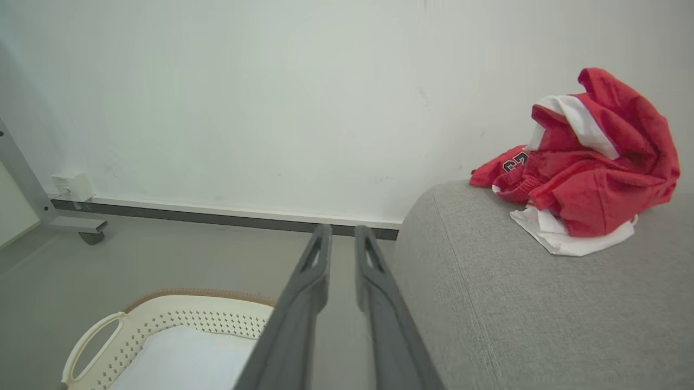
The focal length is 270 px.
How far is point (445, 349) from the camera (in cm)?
25.1
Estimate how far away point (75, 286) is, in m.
0.65
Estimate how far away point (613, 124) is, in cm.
23.6
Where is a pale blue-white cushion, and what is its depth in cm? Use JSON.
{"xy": [184, 357], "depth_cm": 46.4}
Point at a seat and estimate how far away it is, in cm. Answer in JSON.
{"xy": [514, 314], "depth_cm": 22.9}
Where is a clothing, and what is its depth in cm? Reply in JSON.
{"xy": [591, 184], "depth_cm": 24.4}
